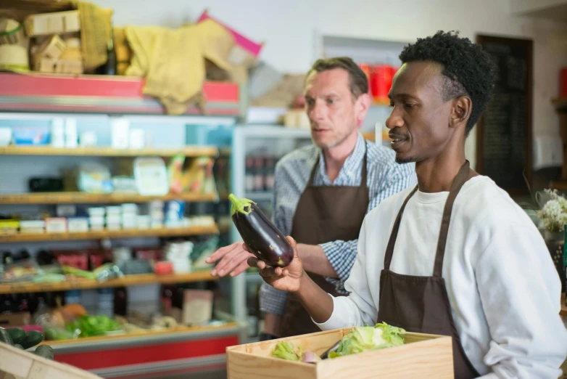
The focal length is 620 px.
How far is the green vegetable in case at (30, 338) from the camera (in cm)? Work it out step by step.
Opposite edges: (19, 344), (42, 333)
Actual size ≈ 7.8 cm
Size in the image = √((42 - 19)² + (344 - 333)²) = 25 px
Depth = focal length · actual size / size in the image = 620 · 7.8 / 25 = 193.4 cm
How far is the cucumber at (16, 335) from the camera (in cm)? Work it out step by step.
Opposite edges: (5, 330), (25, 330)
Actual size ≈ 5.9 cm
Size in the image = 25 - 5 = 20 px
Depth = focal length · actual size / size in the image = 620 · 5.9 / 20 = 182.9 cm
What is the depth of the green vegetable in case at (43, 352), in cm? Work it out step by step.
Opposite edges: (34, 350), (53, 357)
Actual size ≈ 5.5 cm
Size in the image = √((53 - 34)² + (357 - 350)²) = 20 px
Depth = focal length · actual size / size in the image = 620 · 5.5 / 20 = 170.5 cm
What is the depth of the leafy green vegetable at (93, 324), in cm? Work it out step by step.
Opposite edges: (66, 328), (119, 323)
Actual size ≈ 36.4 cm
Size in the image = √((119 - 66)² + (328 - 323)²) = 53 px
Depth = focal length · actual size / size in the image = 620 · 36.4 / 53 = 425.8 cm
